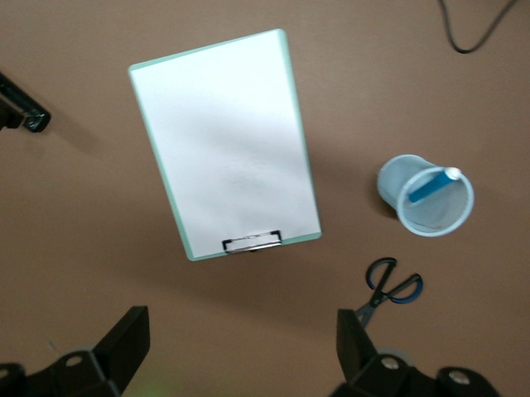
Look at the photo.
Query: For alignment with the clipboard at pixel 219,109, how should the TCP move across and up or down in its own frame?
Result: The alignment correction needed for the clipboard at pixel 219,109 in the gripper's own frame is 0.054 metres left and 0.154 metres up.
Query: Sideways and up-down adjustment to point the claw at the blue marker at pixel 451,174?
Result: Go 0.221 metres right and 0.066 metres up.
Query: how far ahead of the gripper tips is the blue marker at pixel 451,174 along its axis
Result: Around 0.201 metres forward.
